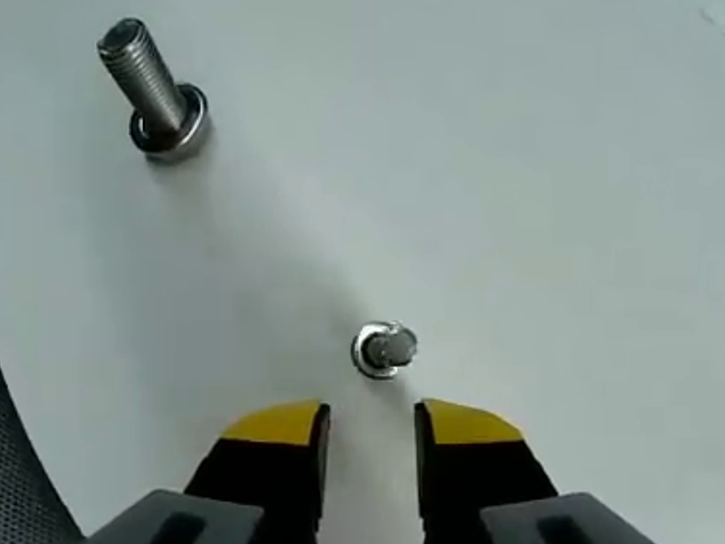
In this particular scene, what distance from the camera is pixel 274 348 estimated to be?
0.489 feet

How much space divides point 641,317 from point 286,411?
6.29 inches

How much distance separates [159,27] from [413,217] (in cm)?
18.0

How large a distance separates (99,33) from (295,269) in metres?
0.20

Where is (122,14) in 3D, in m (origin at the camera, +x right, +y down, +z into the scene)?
(-0.151, -0.156, 0.184)

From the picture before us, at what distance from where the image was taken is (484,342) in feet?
0.50

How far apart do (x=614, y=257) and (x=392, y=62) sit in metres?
0.14

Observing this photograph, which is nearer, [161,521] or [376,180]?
[161,521]

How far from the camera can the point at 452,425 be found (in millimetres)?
97

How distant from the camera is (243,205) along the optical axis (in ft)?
0.53

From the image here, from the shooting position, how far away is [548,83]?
181mm

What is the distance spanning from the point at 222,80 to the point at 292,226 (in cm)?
8.5

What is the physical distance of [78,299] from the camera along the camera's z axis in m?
0.15

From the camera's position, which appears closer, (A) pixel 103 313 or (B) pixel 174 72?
(A) pixel 103 313

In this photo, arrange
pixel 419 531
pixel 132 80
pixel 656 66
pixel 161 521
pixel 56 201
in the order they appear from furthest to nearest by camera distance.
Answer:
pixel 656 66
pixel 56 201
pixel 419 531
pixel 132 80
pixel 161 521

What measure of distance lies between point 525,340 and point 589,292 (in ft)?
0.12

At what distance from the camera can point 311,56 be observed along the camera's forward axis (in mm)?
177

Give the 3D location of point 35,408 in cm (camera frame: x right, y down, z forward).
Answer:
(-14.9, 6.9, 13.6)

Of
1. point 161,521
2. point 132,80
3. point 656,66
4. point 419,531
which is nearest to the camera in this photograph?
point 161,521

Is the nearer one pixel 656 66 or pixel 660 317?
pixel 660 317

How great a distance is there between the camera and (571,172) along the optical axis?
170mm

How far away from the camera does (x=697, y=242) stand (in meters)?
0.17

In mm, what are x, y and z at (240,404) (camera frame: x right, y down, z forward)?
(-45, 51, 144)
